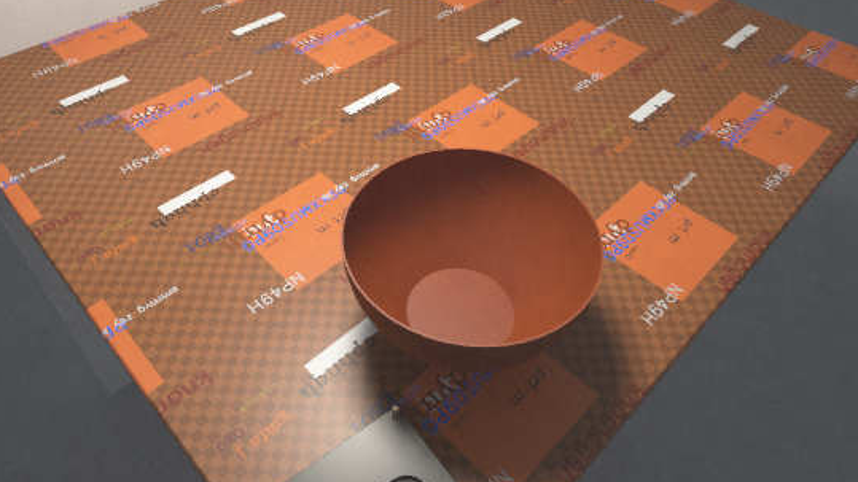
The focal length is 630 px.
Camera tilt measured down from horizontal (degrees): 49
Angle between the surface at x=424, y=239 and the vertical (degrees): 39
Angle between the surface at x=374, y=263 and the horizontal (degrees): 58
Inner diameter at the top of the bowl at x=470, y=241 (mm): 229
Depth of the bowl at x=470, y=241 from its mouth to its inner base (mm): 121
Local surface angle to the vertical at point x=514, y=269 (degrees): 42
